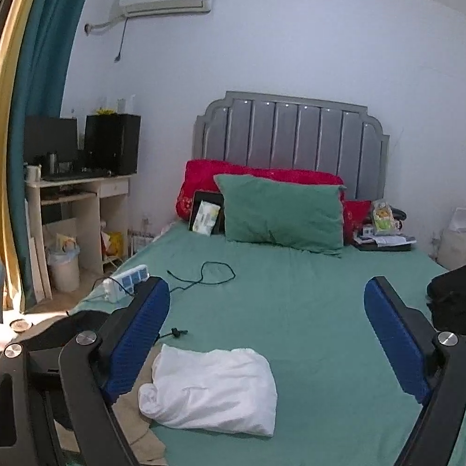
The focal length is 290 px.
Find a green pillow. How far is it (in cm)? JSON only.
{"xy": [297, 216], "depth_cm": 147.1}
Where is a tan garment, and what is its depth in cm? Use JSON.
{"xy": [142, 431], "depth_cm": 32.7}
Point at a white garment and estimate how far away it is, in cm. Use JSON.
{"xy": [222, 391], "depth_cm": 43.7}
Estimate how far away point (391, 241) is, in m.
1.537
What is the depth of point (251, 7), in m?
1.960
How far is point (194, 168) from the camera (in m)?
1.738
